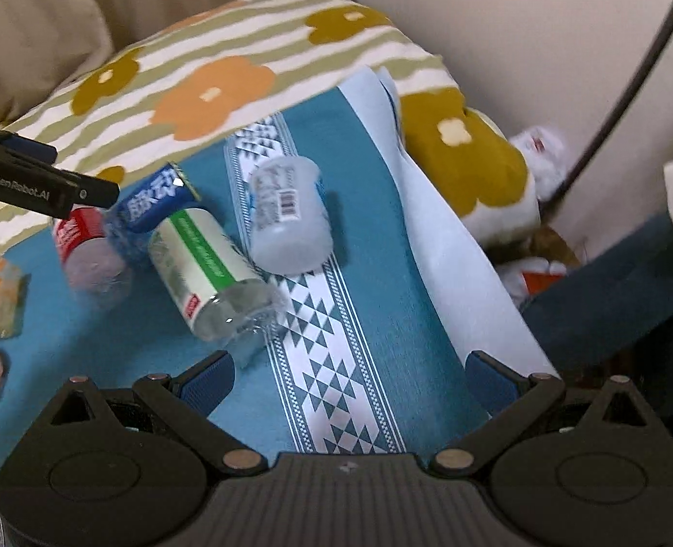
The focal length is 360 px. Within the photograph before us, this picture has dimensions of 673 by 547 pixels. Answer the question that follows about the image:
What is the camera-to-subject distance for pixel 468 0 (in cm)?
60.5

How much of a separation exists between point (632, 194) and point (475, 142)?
0.344 meters

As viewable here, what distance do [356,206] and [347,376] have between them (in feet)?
0.466

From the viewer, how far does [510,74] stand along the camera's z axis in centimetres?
63.4

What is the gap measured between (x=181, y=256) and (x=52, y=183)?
10.3 cm

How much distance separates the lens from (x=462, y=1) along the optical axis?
623 mm

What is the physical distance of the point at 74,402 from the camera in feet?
0.231

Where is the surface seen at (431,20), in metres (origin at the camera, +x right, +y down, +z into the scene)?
(0.249, -0.676, 0.771)

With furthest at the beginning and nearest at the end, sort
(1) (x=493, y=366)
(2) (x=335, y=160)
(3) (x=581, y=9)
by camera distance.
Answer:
(3) (x=581, y=9) > (2) (x=335, y=160) > (1) (x=493, y=366)

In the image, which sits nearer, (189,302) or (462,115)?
(189,302)

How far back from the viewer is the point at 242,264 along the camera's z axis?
237 millimetres

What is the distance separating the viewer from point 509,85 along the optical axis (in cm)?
65.7

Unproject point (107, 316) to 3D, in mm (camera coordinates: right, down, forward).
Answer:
(-212, 40, 285)

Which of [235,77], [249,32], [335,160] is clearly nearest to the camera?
[335,160]

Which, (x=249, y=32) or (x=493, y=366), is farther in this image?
(x=249, y=32)

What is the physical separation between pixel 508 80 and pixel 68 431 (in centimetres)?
86.7

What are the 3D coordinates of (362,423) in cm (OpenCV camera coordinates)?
(1.7, 10.1, 23.0)

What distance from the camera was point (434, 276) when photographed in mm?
226

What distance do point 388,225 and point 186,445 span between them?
25.1cm

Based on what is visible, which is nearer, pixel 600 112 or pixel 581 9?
pixel 581 9

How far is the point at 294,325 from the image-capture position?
0.871 feet

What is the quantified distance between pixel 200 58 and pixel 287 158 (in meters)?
0.754

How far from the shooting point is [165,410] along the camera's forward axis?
7.2 centimetres
